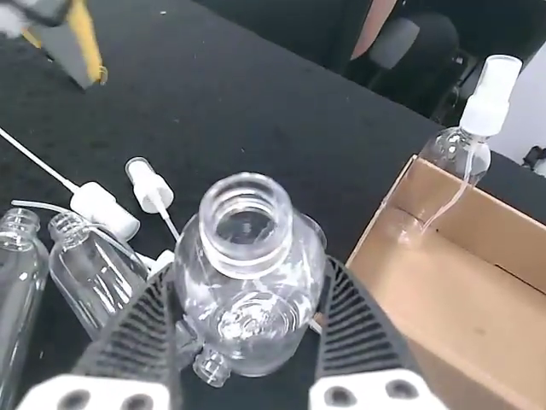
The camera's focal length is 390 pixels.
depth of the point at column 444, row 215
29.9 cm
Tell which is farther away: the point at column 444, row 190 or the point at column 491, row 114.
The point at column 444, row 190
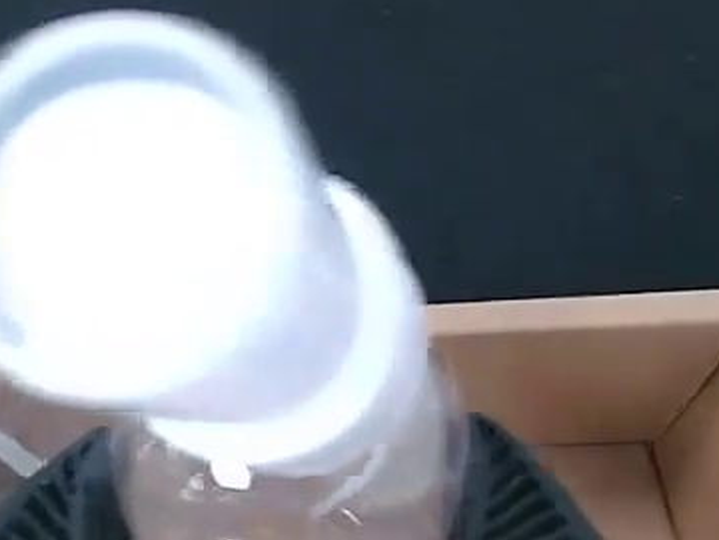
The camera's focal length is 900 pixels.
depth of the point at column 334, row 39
23.9 cm
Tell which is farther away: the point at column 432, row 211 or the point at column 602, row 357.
The point at column 432, row 211
